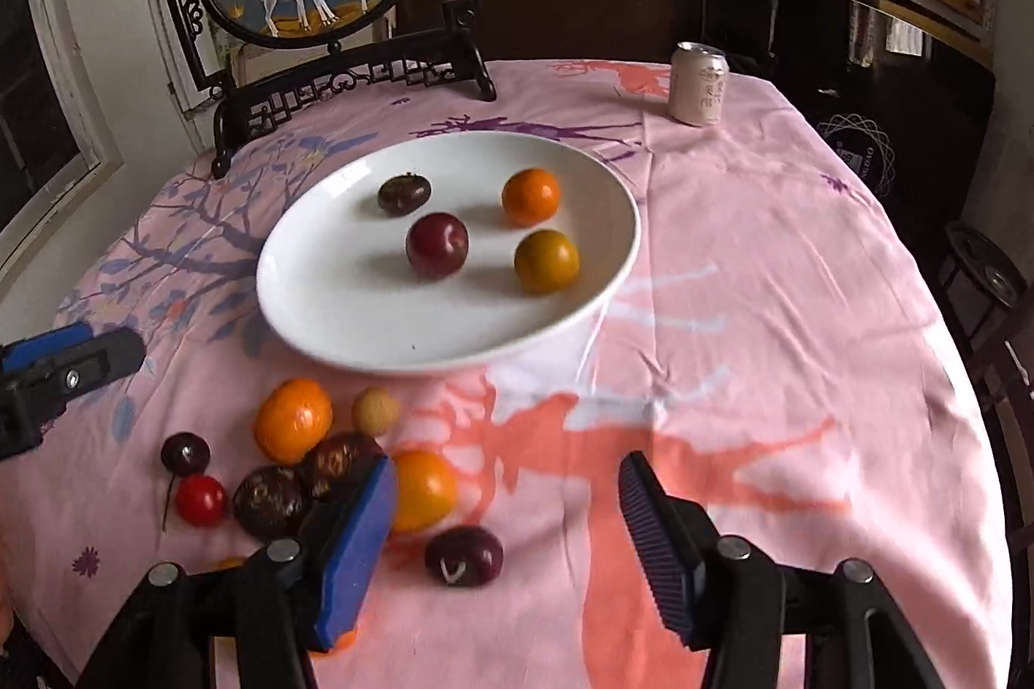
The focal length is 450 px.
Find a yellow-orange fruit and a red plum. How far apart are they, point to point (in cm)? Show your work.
Yellow-orange fruit: at (547, 261), depth ≈ 24.5 cm
Red plum: at (438, 245), depth ≈ 25.9 cm
Offset across the image ≈ 6.5 cm
Depth offset = 25.9 − 24.5 = 1.4 cm
Distance = √(offset across the image² + depth offset²) = √(6.5² + 1.4²) = 6.6 cm
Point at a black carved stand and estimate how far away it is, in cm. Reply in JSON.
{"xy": [343, 68], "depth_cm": 48.7}
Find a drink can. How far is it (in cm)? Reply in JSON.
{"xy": [698, 84], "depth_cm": 39.0}
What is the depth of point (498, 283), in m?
0.28
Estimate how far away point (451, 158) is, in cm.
36.0
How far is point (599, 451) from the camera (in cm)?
20.6
